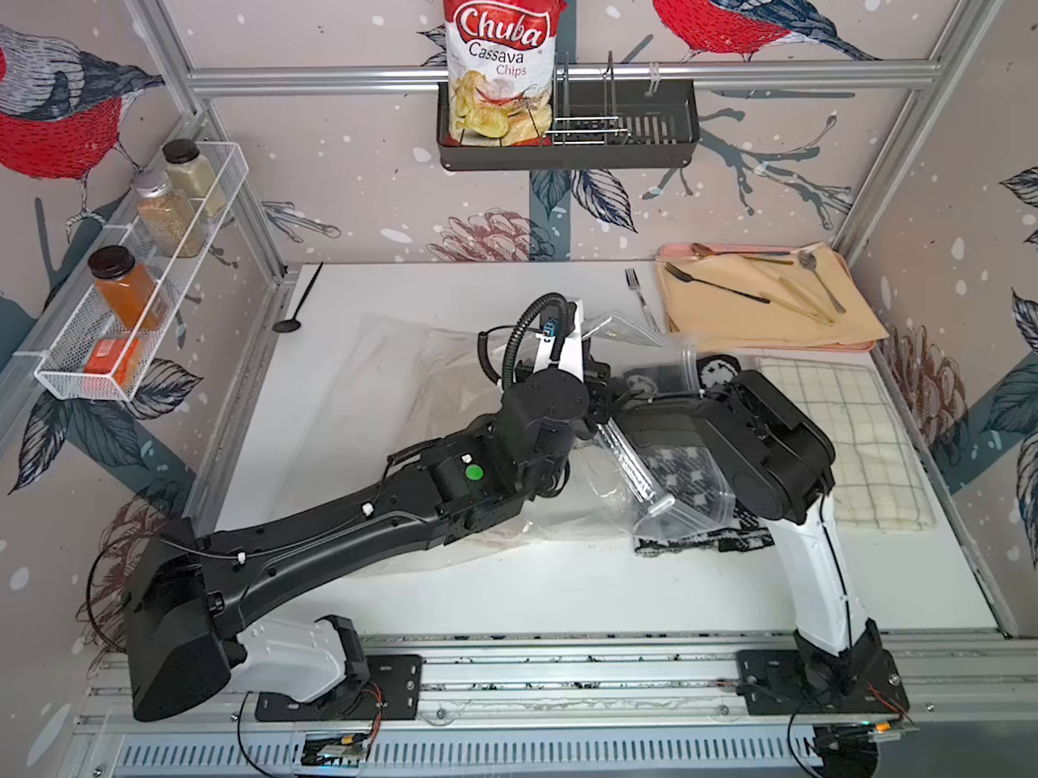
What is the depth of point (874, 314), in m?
1.137
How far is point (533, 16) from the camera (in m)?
0.774
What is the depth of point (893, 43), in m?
0.940
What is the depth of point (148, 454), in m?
0.879
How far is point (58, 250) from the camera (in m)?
0.729
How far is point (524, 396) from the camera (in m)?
0.501
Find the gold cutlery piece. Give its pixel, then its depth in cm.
(811, 309), 115.1 cm
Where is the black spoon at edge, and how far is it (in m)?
(291, 326), 1.142 m
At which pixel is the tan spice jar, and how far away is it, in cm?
(168, 217), 76.2 cm
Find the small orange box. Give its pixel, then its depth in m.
(107, 356), 0.682 m
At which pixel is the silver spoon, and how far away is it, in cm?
(807, 259), 121.9 cm
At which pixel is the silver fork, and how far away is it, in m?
(632, 281), 1.212 m
